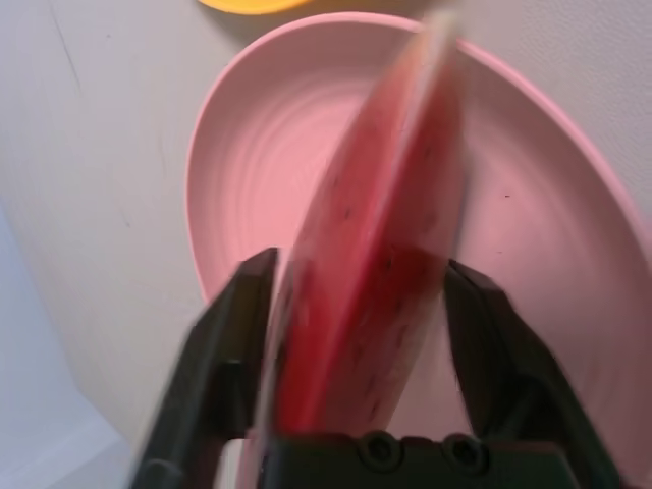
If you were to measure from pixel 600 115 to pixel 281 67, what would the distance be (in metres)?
0.094

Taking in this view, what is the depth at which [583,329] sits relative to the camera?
108mm

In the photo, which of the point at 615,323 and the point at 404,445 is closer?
the point at 404,445

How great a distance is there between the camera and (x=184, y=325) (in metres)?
0.300

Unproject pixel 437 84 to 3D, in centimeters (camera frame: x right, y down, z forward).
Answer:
(2.3, -3.4, 8.3)

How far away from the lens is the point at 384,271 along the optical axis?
85mm

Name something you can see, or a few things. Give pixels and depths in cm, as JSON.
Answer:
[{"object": "watermelon wedge", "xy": [371, 275], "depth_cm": 8.0}]

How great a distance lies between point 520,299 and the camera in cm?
12.1

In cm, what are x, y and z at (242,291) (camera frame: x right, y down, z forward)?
(-1.9, 1.0, 9.2)

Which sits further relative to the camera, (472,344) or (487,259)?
(487,259)

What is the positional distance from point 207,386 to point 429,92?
7.1cm

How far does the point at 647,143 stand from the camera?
9.2 cm

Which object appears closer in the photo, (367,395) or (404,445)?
(404,445)

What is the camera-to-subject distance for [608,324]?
0.333ft

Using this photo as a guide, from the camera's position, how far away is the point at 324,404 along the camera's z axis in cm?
8.1

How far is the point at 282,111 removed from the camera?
150 millimetres

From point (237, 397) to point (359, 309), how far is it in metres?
0.029

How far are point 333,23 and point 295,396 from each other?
0.315ft
